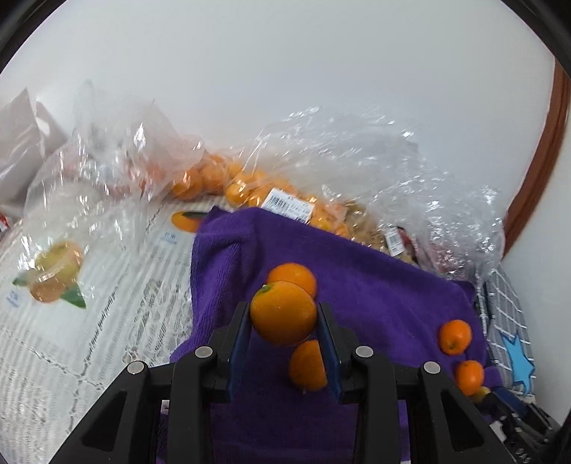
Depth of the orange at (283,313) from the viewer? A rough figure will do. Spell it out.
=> ten centimetres
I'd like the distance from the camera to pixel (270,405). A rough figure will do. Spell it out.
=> eleven centimetres
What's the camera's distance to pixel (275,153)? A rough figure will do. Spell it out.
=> twenty-nine centimetres
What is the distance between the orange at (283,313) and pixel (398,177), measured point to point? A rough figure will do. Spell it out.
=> thirty-one centimetres
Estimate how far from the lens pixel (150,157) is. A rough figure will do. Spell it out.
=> nineteen centimetres
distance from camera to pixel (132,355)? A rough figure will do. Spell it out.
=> eleven centimetres
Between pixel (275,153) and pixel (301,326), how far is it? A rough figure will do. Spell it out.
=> twenty-four centimetres
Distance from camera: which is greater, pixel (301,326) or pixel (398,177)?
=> pixel (398,177)
